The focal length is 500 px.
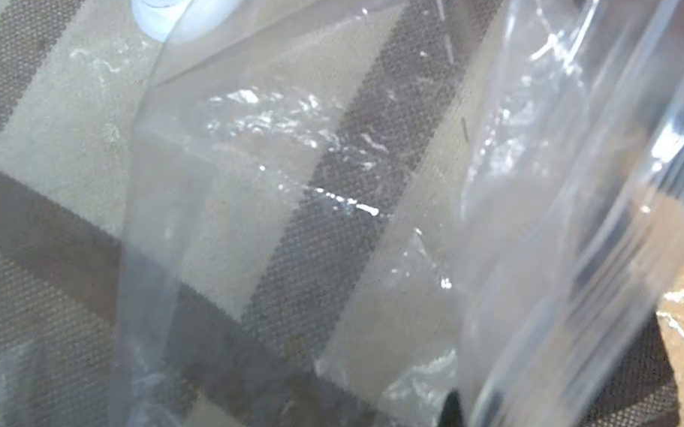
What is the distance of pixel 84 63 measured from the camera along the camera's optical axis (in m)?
0.207

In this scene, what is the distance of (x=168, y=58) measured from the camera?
7.64 inches

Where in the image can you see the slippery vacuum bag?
(585, 45)

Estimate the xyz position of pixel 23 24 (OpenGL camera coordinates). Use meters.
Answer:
(-0.119, 0.071, -0.218)

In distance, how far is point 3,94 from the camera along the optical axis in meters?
0.217

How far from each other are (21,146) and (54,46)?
1.44 inches

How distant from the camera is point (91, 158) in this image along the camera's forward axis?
0.665 feet

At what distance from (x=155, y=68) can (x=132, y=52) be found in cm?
1.2

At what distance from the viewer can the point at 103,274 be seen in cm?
20.0

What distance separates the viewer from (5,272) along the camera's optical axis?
21.3 centimetres

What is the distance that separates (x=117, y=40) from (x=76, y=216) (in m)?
0.061

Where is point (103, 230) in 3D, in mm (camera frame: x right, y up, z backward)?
(-78, -3, -200)

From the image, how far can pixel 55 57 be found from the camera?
21.2cm

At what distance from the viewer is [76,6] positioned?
0.696 feet
